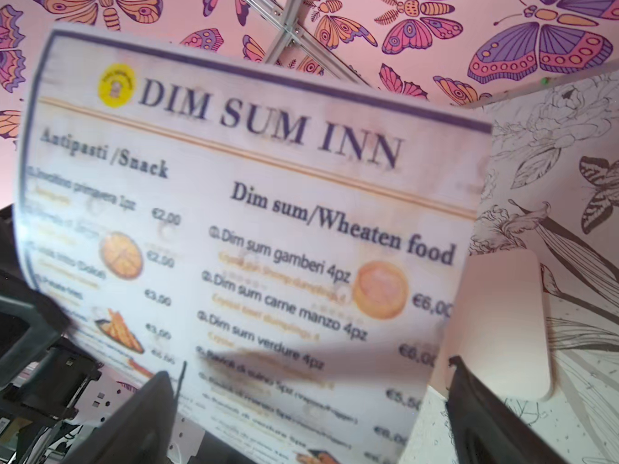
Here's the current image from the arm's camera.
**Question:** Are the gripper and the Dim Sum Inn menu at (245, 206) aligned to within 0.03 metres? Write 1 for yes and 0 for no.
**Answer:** 0

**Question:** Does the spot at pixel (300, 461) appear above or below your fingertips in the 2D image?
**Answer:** below

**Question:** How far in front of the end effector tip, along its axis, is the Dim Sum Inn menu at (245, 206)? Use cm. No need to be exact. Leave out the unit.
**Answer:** 1

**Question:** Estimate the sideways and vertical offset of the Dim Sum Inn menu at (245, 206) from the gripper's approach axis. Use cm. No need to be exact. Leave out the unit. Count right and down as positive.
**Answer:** [-2, -5]

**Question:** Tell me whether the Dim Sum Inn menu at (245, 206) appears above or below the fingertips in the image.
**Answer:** above

